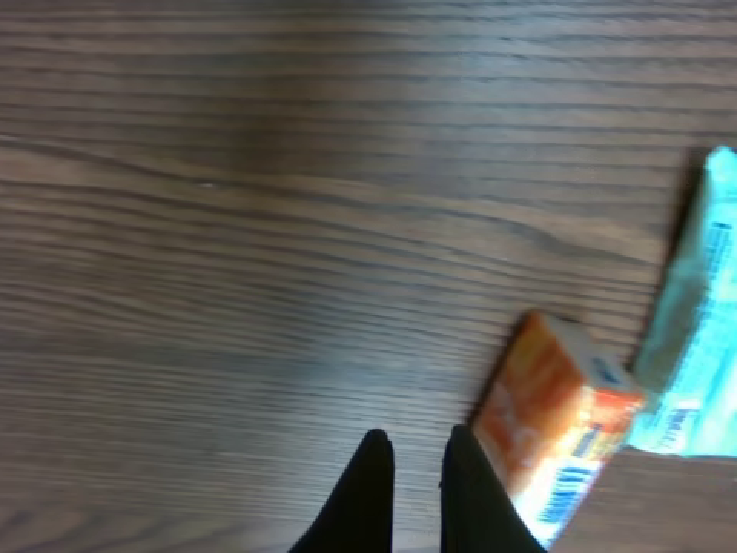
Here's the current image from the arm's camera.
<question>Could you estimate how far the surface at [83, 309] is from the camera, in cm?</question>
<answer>Depth: 20 cm.</answer>
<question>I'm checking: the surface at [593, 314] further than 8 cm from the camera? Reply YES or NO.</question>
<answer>YES.</answer>
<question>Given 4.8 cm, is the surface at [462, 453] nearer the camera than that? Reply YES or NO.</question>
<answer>NO.</answer>
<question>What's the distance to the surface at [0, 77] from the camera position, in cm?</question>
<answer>The surface at [0, 77] sits about 17 cm away.</answer>
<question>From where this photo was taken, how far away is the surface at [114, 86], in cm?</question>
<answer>Somewhere near 17 cm.</answer>
